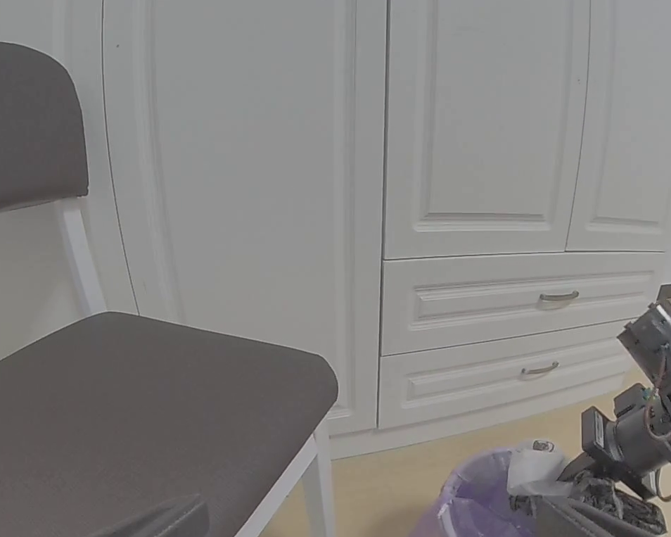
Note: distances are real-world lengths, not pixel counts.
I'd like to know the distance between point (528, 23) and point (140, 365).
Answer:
approximately 747 mm
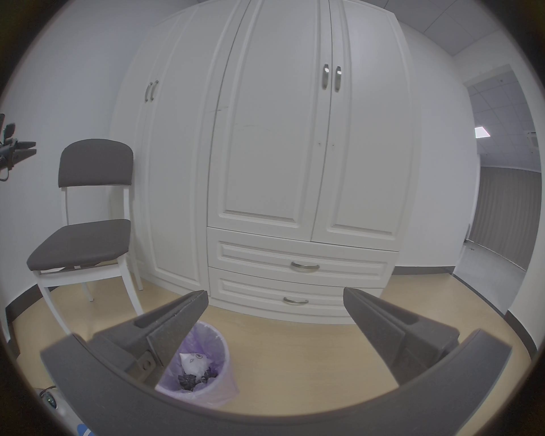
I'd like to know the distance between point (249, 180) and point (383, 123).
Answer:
approximately 531 mm
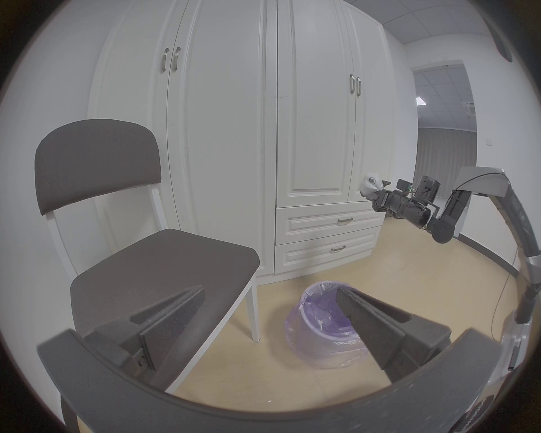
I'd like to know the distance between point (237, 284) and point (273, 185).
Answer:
approximately 420 mm
